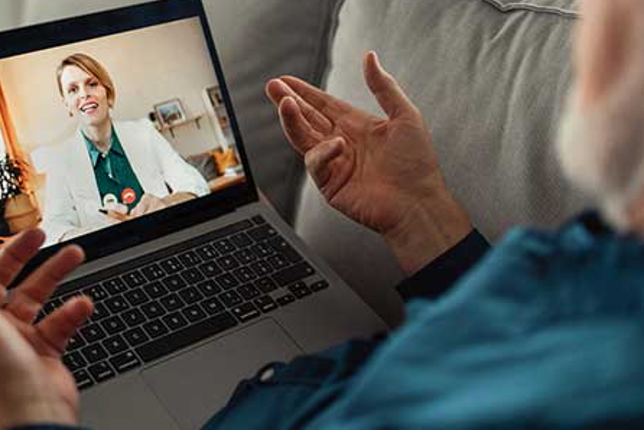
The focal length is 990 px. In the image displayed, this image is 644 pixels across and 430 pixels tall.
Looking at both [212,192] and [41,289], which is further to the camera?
[212,192]

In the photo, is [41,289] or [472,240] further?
[472,240]

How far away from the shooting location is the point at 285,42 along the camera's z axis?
1353 mm

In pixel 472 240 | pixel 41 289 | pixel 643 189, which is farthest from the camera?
pixel 472 240

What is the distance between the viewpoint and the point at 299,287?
1071 mm

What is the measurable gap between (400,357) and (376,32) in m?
0.70

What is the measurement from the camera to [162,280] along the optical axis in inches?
40.8

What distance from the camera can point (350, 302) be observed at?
1.07m

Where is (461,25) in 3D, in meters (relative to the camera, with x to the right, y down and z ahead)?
(0.16, -0.22, 1.14)

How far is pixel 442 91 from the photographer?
1.11m

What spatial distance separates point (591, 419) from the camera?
19.2 inches

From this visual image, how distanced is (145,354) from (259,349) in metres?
0.12

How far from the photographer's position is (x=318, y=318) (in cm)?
105

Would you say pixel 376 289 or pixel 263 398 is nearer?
pixel 263 398

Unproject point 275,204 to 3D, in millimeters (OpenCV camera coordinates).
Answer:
(-65, -15, 1364)

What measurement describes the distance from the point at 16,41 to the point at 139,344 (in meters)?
0.34

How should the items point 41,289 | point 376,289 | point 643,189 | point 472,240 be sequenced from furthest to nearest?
point 376,289 → point 472,240 → point 41,289 → point 643,189

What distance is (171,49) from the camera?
1.10 meters

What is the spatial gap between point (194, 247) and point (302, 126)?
0.59ft

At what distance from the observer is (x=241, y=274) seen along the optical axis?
42.0 inches

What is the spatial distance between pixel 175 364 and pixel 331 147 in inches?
10.6

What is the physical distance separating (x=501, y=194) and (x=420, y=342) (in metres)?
0.45

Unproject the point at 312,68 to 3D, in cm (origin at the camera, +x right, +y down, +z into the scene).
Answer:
(-1, -20, 135)
